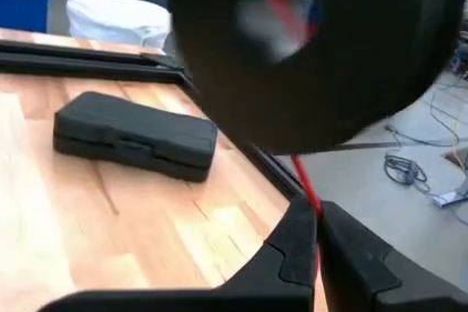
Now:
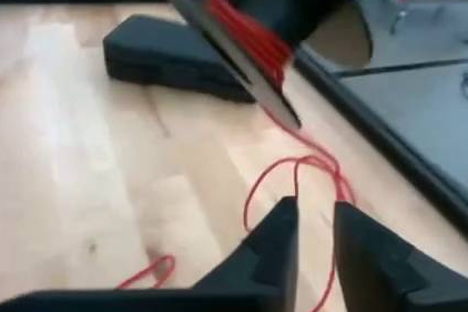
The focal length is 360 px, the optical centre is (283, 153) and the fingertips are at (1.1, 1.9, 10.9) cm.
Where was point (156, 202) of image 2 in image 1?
[103, 283]
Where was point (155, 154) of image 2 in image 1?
[102, 233]
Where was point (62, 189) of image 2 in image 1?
out of view
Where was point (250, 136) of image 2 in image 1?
[200, 215]
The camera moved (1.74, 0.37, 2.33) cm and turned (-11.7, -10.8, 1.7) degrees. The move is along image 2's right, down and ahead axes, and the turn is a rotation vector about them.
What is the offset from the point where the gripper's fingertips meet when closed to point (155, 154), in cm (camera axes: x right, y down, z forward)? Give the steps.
Match in image 1: (102, 233)
Lens distortion: small
With the camera's turn undone = (102, 233) rotated by (11.7, 10.8, -1.7) degrees = (185, 159)
Shift in x = 185 - 155 = 30 px
Pixels from centre = 185 - 283 = -98 px
Depth = (focal length * move right - pixels from centre * move ahead) / shift = (360 * 1.74 - (-98) * 2.33) / 30 = (626.4 - (-228.34)) / 30 = 854.74 / 30 = 28.5 cm
Right of the camera = (x - centre x) * depth / focal length = (155 - 283) * 28.5 / 360 = -10.1 cm
Down from the camera = (y - centre y) * depth / focal length = (154 - 153) * 28.5 / 360 = 0.1 cm
Offset = (right, down, depth) - fingertips = (-10.1, 0.1, 28.5) - (1.1, 1.9, 10.9) = (-11.2, -1.8, 17.6) cm
Is that point where the fingertips would close? no
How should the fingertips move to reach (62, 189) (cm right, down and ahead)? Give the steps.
Match in image 1: out of view, so can't triangulate
Depth ~ 25.2 cm
Right of the camera ~ -15.6 cm
Down from the camera ~ 2.6 cm
Offset = (right, down, depth) - fingertips = (-15.6, 2.6, 25.2) - (1.1, 1.9, 10.9) = (-16.7, 0.7, 14.3) cm
Is that point where the fingertips would close? no
